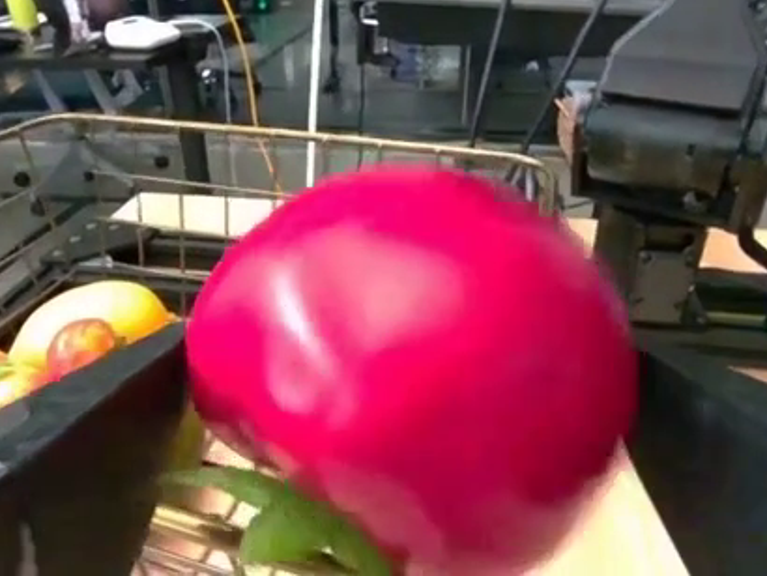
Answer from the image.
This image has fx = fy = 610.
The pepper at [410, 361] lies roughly 34 mm from the fingertips.
